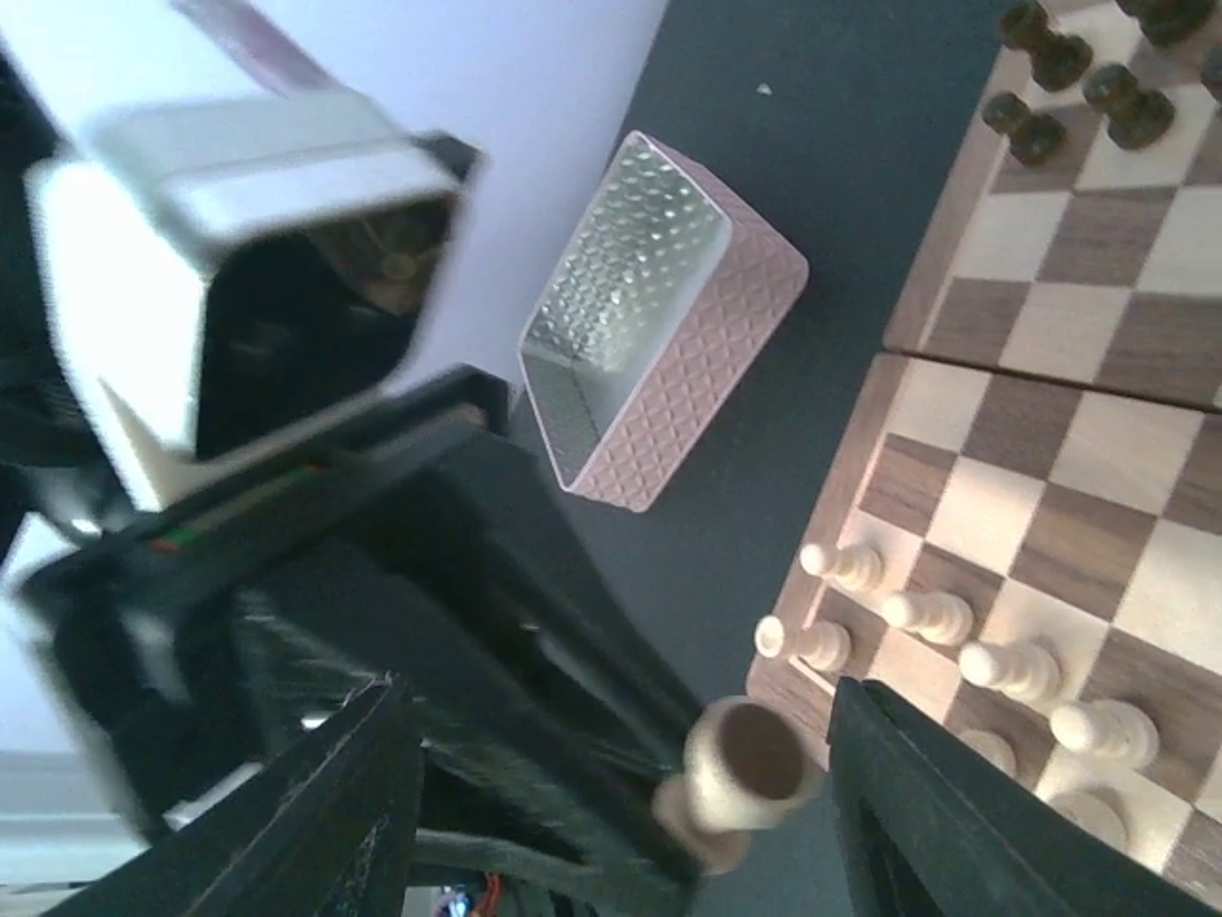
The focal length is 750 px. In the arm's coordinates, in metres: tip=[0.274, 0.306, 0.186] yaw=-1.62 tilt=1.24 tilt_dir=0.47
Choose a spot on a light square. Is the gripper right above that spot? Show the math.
Light square: at (1127, 447)
Spot straight below the gripper: (727, 733)
Gap right in the image ≈ 0.017 m
Gap up in the image ≈ 0.082 m
Image right, in the arm's axes = (cos(yaw), sin(yaw)) = (cos(-1.62), sin(-1.62)) = (-0.049, -0.999)
Image up, in the arm's axes = (-sin(yaw), cos(yaw)) = (0.999, -0.049)
Move = gap right × image right + gap up × image up = 0.017 × (-0.049, -0.999) + 0.082 × (0.999, -0.049) = (0.081, -0.021) m
Target = tip + move = (0.274, 0.306) + (0.081, -0.021) = (0.355, 0.285) m
Length of the move = √(0.081² + (-0.021)²) = 0.084 m
Lined up (within 0.02 m)? 0.084 ≥ 0.02, so no
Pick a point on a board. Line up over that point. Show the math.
Board: at (1072, 268)
Spot straight below the gripper: (727, 733)
Gap right in the image ≈ 0.021 m
Gap up in the image ≈ 0.142 m
Image right, in the arm's axes = (cos(yaw), sin(yaw)) = (cos(-1.62), sin(-1.62)) = (-0.049, -0.999)
Image up, in the arm's axes = (-sin(yaw), cos(yaw)) = (0.999, -0.049)
Move = gap right × image right + gap up × image up = 0.021 × (-0.049, -0.999) + 0.142 × (0.999, -0.049) = (0.141, -0.028) m
Target = tip + move = (0.274, 0.306) + (0.141, -0.028) = (0.415, 0.278) m
Length of the move = √(0.141² + (-0.028)²) = 0.144 m
Already lined up (within 0.02 m)? 0.144 ≥ 0.02, so no
